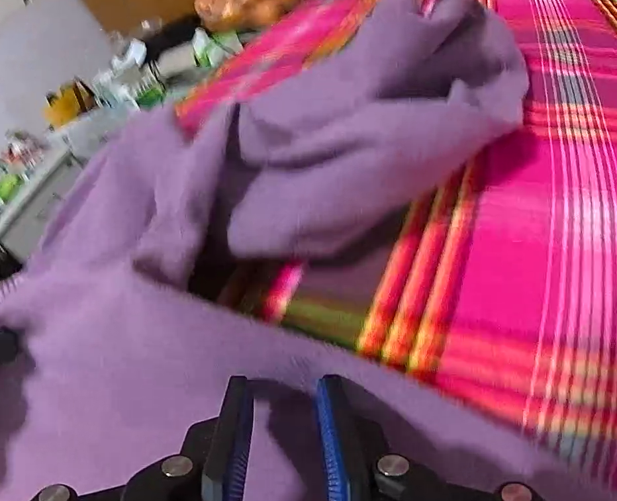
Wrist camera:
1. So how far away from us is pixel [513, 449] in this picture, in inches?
Approximately 3.4 in
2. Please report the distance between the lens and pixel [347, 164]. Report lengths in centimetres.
Approximately 13.5 cm
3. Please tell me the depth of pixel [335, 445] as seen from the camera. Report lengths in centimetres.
Approximately 8.3 cm
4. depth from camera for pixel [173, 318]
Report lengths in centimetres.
Approximately 14.6 cm
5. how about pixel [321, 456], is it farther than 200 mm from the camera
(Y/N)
N
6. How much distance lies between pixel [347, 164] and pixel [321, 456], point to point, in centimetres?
Approximately 9.5 cm
